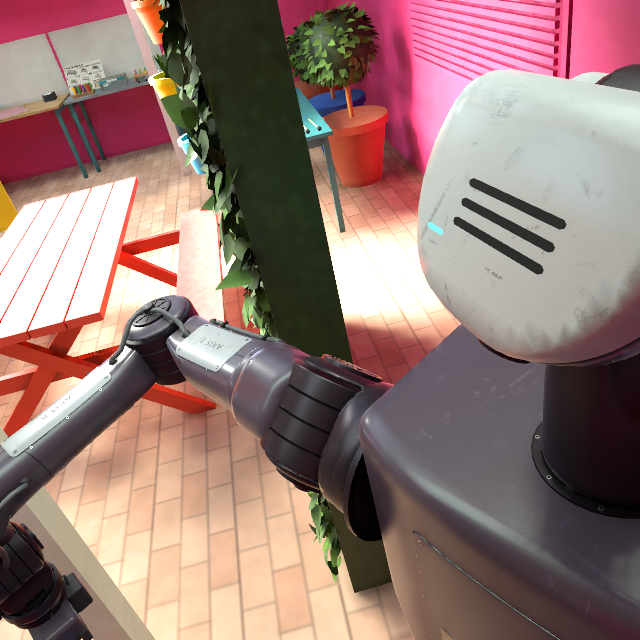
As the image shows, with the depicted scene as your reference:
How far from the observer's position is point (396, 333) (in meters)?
2.914

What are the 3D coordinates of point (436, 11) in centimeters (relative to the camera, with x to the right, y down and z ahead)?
(68.8, -182.1, 333.0)

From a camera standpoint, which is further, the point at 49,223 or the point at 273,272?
the point at 49,223

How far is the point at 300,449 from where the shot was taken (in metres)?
0.453

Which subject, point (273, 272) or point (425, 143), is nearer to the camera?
point (273, 272)

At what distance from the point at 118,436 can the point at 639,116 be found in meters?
2.797

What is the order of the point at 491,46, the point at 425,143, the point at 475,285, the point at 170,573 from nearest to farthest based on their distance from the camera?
the point at 475,285 < the point at 170,573 < the point at 491,46 < the point at 425,143

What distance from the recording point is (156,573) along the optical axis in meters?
2.036

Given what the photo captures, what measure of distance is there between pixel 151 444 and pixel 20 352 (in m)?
0.688

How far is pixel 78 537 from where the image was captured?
1.306 m

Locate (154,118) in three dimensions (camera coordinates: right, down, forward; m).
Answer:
(-1.980, -2.410, 6.749)

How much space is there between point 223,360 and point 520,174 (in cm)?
42.3

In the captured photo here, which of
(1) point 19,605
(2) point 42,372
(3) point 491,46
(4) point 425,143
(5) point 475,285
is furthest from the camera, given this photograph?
(4) point 425,143

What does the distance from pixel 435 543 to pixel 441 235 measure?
0.638ft

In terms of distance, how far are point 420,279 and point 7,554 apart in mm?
2890

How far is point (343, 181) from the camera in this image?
4642 millimetres

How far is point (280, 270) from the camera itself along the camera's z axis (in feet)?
3.792

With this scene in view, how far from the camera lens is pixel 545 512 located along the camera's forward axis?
0.291m

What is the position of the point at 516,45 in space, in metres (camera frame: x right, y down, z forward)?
(0.897, -1.253, 2.576)

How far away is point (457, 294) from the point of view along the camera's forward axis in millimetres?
223

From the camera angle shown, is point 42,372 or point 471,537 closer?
point 471,537

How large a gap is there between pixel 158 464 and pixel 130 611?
1.032 meters

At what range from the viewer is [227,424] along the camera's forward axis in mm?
2603
